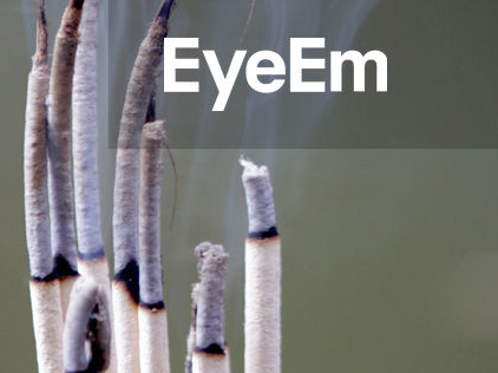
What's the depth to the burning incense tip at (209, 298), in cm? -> 16.1 cm
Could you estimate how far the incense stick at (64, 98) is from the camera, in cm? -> 16.8 cm
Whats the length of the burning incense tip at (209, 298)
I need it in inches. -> 0.4 in
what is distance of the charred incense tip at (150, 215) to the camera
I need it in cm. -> 17.1 cm
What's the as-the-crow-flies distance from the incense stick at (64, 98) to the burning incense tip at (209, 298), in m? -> 0.025 m
